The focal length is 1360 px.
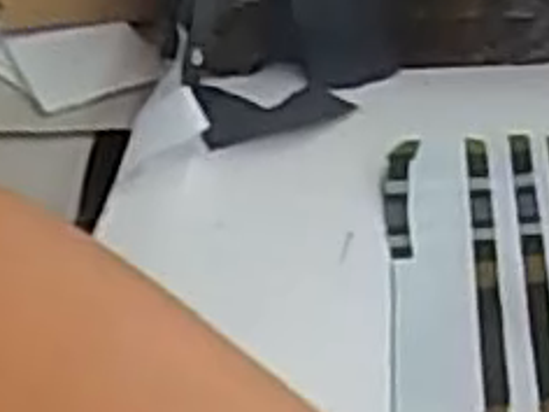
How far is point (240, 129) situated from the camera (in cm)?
50.7

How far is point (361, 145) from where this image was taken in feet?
1.639

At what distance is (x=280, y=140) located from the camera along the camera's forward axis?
51.3 cm

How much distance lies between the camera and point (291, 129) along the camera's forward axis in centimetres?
52.7

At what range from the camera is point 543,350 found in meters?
0.407

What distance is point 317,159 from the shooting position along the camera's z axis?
49.9 cm

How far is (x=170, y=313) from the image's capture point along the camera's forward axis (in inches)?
11.07

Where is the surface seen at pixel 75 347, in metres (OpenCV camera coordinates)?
(-0.036, 0.026, 0.261)

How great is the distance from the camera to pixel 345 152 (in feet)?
1.634

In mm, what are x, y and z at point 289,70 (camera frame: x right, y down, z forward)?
(6, -54, 543)

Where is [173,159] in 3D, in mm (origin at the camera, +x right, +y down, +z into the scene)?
(-37, -17, 507)

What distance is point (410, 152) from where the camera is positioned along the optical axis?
48.0 centimetres
